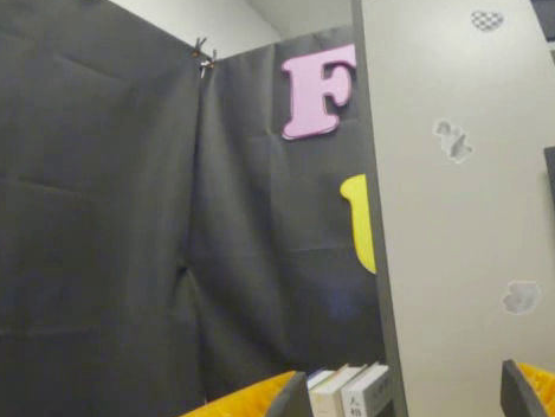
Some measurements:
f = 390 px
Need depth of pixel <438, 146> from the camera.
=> 42.3 centimeters.
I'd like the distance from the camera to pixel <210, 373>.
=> 105.8 centimeters.
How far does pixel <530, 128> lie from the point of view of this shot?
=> 35.4 centimeters.
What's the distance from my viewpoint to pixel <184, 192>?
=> 116.3 centimeters.
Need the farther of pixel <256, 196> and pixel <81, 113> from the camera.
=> Pixel <256, 196>.
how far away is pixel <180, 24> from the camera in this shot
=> 158.5 centimeters.
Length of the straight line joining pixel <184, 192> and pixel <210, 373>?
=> 62.4 centimeters.
